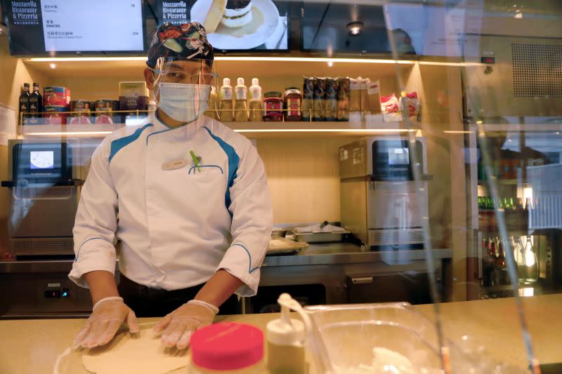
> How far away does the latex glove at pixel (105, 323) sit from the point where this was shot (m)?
1.27 m
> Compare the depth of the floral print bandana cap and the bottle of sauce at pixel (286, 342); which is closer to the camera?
The bottle of sauce
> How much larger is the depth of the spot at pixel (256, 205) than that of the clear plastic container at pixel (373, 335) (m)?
0.45 m
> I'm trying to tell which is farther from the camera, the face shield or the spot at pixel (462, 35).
The face shield
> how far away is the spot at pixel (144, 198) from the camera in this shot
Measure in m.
1.63 m
